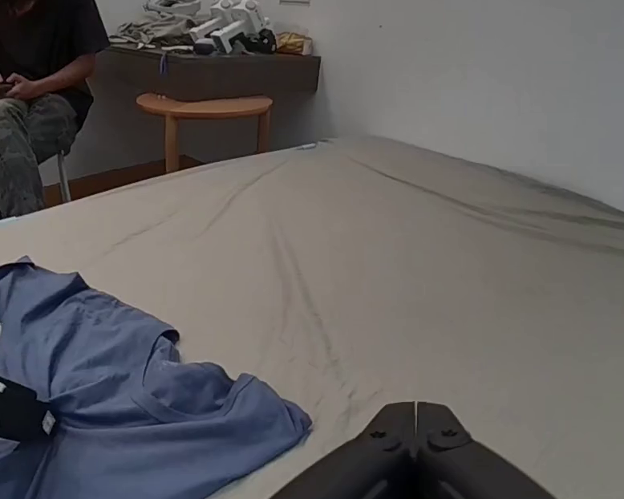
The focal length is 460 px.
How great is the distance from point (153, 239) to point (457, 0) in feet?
3.69

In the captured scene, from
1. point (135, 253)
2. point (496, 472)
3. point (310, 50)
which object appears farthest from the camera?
point (310, 50)

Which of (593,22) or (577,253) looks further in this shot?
(593,22)

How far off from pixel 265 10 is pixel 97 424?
5.895 ft

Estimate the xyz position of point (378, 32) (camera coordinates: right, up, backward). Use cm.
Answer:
(20.6, 75.4, -145.4)

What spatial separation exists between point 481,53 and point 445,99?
7.69 inches

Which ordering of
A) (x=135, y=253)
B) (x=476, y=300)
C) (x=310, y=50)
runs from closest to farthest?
(x=476, y=300)
(x=135, y=253)
(x=310, y=50)

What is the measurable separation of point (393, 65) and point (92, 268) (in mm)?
1180

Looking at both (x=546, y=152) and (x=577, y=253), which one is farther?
(x=546, y=152)

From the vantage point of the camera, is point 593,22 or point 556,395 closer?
point 556,395

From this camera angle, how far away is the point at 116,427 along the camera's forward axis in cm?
44.0

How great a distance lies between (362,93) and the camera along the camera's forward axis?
1577 mm

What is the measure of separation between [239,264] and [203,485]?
1.345 ft

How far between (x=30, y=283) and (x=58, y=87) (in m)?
1.03

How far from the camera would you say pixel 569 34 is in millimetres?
1027

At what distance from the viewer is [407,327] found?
627mm

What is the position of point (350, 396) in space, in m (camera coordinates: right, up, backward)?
(0.039, -0.170, -0.509)

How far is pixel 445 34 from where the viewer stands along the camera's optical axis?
1287 millimetres

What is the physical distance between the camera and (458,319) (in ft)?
2.11

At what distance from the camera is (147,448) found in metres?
0.42

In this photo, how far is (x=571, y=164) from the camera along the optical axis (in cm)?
114.8

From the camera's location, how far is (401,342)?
1.952 feet

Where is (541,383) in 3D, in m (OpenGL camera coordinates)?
(0.287, -0.179, -0.518)
